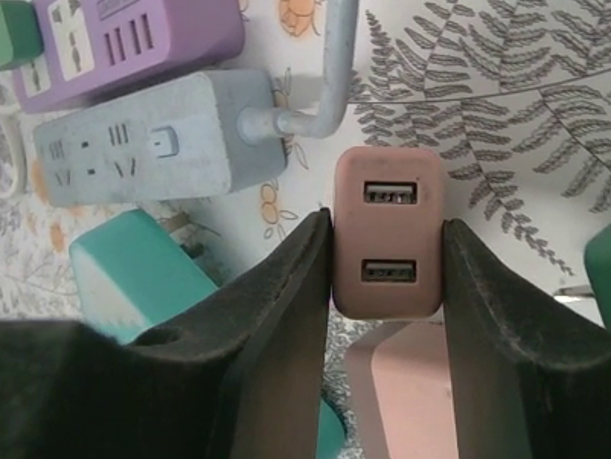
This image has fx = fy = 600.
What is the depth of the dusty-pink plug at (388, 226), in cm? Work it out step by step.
Real size ≈ 3.9 cm
Endpoints: (387, 318), (390, 147)
Size in pixels = √((390 - 387)² + (318 - 147)²) = 171 px
Distance from the camera = focal length · real size / size in pixels = 600 · 3.9 / 171 = 13.7 cm
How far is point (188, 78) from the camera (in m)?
0.208
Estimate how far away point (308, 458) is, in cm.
10.9
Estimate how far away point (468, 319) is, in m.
0.095
